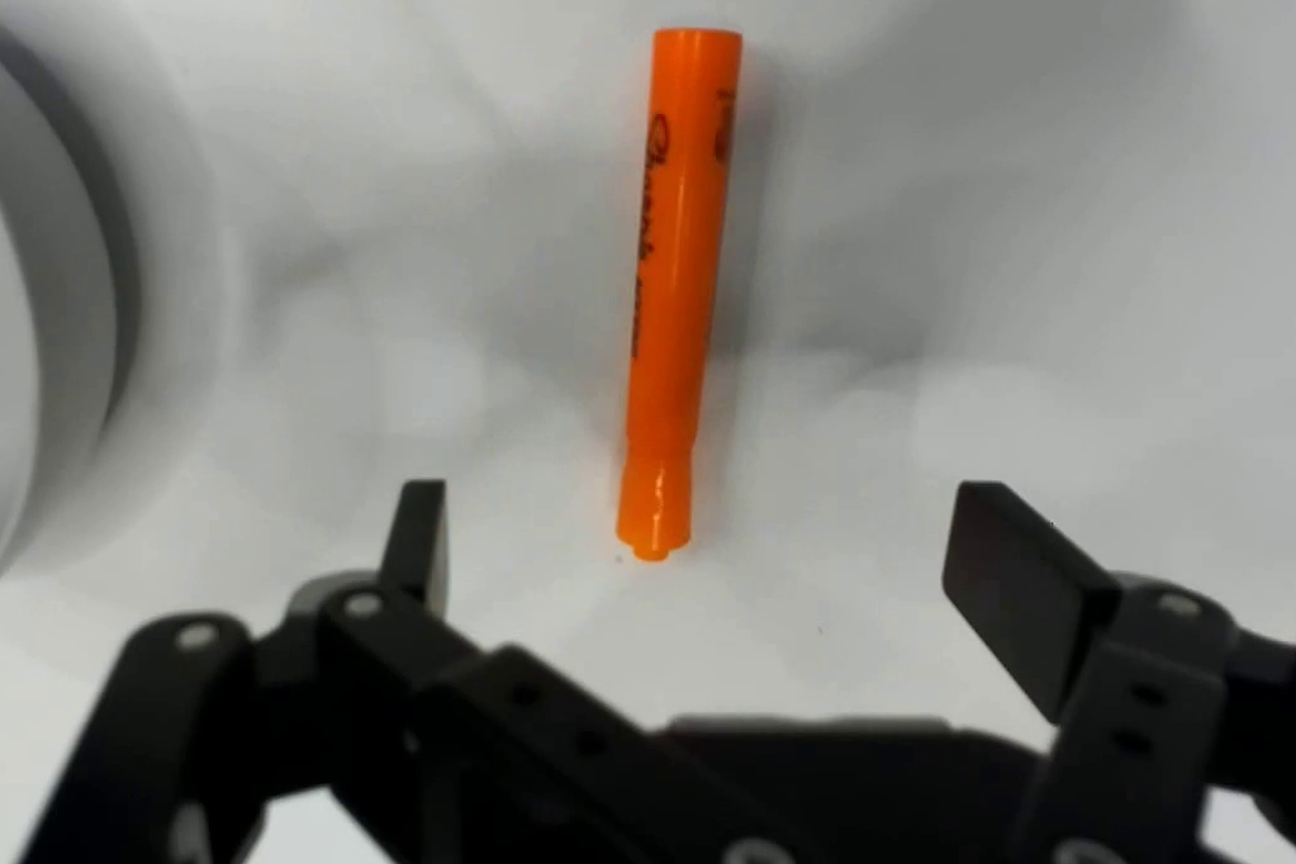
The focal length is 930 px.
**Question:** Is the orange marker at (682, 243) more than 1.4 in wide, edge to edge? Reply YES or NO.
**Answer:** NO

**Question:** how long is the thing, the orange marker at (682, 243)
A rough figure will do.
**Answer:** Approximately 12 cm.

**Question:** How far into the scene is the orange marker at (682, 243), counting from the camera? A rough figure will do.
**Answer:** 20 cm, roughly.

